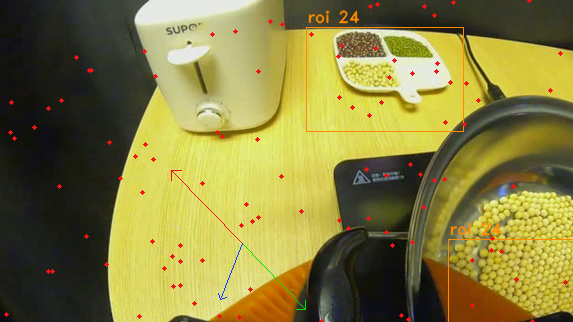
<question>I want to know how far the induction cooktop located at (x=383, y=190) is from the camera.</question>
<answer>206 millimetres.</answer>
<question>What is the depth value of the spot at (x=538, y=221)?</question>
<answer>154 millimetres.</answer>
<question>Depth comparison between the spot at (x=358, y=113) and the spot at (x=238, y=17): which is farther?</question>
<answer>The spot at (x=358, y=113).</answer>
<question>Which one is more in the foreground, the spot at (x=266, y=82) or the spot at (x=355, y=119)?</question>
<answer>The spot at (x=266, y=82).</answer>
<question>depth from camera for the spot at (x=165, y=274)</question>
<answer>218 millimetres.</answer>
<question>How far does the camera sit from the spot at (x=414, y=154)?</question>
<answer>219 millimetres.</answer>
